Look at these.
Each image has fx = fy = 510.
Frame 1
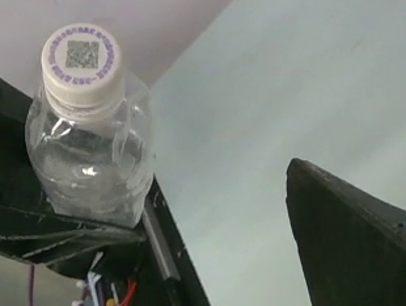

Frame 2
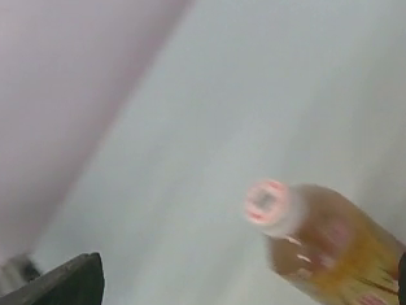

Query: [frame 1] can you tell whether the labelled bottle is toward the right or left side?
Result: left
